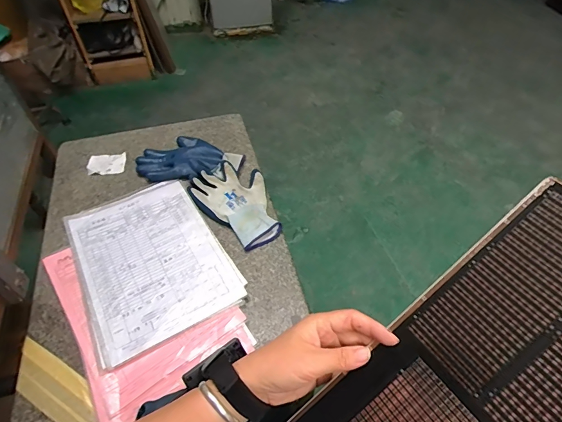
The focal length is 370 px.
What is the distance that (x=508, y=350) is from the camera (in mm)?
299

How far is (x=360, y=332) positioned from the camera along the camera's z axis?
1.126 ft

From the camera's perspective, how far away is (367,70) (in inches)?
77.74

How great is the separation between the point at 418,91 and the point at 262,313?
5.445ft

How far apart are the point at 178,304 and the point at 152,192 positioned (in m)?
0.260

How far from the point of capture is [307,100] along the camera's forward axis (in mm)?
1872

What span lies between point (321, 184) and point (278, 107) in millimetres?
568

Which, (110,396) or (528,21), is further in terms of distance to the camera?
(528,21)

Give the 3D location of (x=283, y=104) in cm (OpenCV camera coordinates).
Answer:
(1.4, -52.8, 183.6)

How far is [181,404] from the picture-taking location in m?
0.339

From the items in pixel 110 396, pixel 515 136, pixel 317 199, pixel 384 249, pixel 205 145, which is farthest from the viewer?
pixel 515 136

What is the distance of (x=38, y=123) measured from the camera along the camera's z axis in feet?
4.957

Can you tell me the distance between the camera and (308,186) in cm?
145.0

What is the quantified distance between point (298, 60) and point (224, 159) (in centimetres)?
146.2

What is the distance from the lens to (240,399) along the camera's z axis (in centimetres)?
34.4

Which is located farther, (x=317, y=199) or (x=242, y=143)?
(x=317, y=199)

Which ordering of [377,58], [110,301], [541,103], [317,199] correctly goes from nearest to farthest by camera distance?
1. [110,301]
2. [317,199]
3. [541,103]
4. [377,58]

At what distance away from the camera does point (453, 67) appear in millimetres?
2182

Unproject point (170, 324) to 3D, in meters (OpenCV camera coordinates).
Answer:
(-0.162, 0.167, 0.543)

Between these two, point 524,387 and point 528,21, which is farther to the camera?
point 528,21

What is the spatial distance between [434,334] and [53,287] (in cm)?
56.2

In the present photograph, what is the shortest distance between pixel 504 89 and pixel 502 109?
20.2 centimetres

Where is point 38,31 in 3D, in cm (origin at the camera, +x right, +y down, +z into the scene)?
(-104.0, -76.7, 158.4)
